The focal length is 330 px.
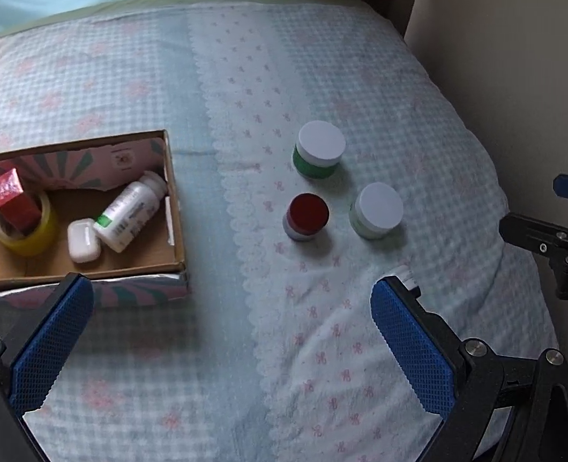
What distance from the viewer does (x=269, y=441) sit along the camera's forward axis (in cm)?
32.7

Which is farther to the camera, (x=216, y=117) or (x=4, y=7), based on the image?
(x=4, y=7)

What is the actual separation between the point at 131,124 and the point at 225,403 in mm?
419

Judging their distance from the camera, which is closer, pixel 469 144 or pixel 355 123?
pixel 355 123

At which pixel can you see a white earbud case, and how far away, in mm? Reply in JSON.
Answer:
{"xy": [82, 239], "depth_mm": 360}

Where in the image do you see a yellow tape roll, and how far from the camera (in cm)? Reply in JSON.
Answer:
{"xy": [32, 236], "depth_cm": 32.5}

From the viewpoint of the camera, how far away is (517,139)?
61.9 cm

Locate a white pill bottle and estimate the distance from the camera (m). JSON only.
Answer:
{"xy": [129, 216], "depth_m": 0.358}

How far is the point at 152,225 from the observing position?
0.40m

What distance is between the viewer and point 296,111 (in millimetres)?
521

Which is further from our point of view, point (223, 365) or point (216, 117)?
point (216, 117)

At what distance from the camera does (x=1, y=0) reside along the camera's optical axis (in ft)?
1.76

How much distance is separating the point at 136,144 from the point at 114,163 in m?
0.04

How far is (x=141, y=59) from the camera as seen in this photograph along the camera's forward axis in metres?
0.51

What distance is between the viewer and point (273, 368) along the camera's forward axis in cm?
36.7

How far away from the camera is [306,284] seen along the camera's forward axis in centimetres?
41.9

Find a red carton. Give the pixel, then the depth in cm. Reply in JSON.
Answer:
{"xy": [10, 199], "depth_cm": 27.5}

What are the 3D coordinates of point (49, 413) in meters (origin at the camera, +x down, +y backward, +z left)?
(0.236, -0.278, 0.264)

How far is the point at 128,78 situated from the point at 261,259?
1.285ft

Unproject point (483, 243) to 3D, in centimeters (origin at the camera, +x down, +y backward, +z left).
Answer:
(3.2, -48.1, -33.5)

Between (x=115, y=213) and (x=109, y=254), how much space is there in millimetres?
63
